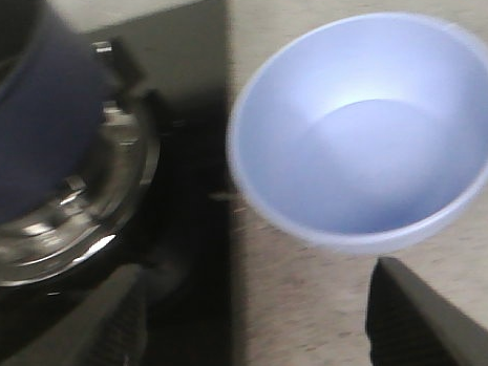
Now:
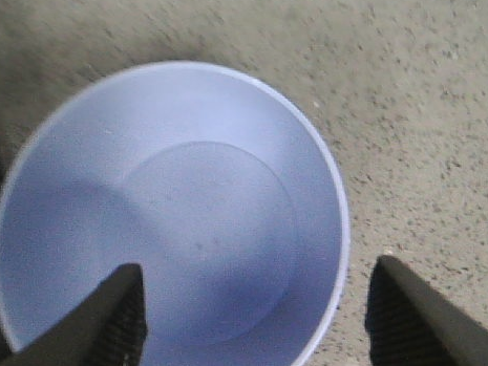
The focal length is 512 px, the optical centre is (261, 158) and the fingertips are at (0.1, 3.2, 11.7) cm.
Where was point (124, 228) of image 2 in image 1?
[312, 155]
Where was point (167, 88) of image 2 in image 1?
[371, 36]
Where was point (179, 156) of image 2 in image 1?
[366, 107]
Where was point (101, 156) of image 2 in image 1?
[309, 91]
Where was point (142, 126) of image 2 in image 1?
[344, 72]
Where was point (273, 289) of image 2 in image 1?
[424, 214]
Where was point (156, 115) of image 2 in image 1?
[356, 68]
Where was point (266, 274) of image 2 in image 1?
[420, 201]
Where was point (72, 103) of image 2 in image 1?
[296, 41]
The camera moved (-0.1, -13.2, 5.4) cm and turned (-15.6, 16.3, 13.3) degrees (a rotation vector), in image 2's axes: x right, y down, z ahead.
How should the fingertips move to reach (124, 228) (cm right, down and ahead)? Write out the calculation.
Same point in image 1: (312, 155)
Lens distortion: small
Without the rotation = (312, 155) rotated by (15.6, -16.3, -13.3) degrees = (145, 16)
Parallax in y = 16 - 228 = -212 px
Pixels from centre = 16 - 158 = -142 px
Depth = (focal length × move down - pixels from centre × move ahead) / parallax = (512 × (-13.2) - (-142) × 5.4) / (-212) = (-6758.4 - (-766.8)) / (-212) = -5991.6 / (-212) = 28.3 cm
Right of the camera = (x - centre x) × depth / focal length = (124 - 261) × 28.3 / 512 = -7.6 cm
Down from the camera = (y - centre y) × depth / focal length = (228 - 158) × 28.3 / 512 = 3.9 cm
From the fingertips = (right, down, depth) - fingertips = (-7.6, 3.9, 28.3) - (0.1, 3.2, 11.7) = (-7.7, 0.7, 16.6) cm
Between the fingers? no
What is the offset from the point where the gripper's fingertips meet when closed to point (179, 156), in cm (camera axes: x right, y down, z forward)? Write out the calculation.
Same point in image 1: (366, 107)
Lens distortion: small
Without the rotation = (366, 107) rotated by (15.6, -16.3, -13.3) degrees = (189, -47)
Parallax in y = -47 - 156 = -203 px
Pixels from centre = -47 - 158 = -205 px
Depth = (focal length × move down - pixels from centre × move ahead) / parallax = (512 × (-13.2) - (-205) × 5.4) / (-203) = (-6758.4 - (-1107)) / (-203) = -5651.4 / (-203) = 27.8 cm
Right of the camera = (x - centre x) × depth / focal length = (179 - 261) × 27.8 / 512 = -4.5 cm
Down from the camera = (y - centre y) × depth / focal length = (156 - 158) × 27.8 / 512 = -0.1 cm
From the fingertips = (right, down, depth) - fingertips = (-4.5, -0.1, 27.8) - (0.1, 3.2, 11.7) = (-4.6, -3.3, 16.1) cm
Between the fingers? no
